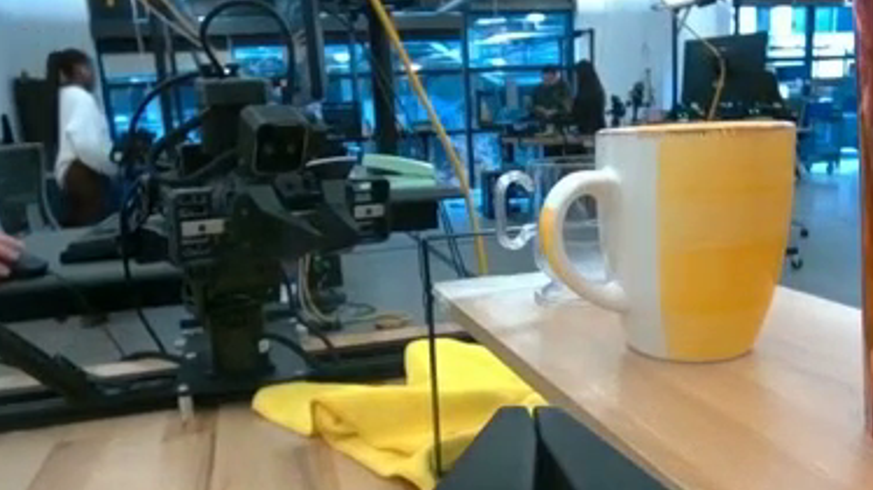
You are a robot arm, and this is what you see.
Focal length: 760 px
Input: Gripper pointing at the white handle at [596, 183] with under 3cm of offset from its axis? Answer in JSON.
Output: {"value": false}
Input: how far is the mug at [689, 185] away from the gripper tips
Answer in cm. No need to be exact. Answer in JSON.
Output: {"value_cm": 22}
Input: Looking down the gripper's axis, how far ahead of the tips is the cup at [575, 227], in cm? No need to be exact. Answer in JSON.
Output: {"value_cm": 25}
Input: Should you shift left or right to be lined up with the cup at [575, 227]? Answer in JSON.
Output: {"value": "right"}
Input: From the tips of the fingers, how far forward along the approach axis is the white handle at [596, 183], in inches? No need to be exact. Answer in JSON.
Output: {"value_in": 9}
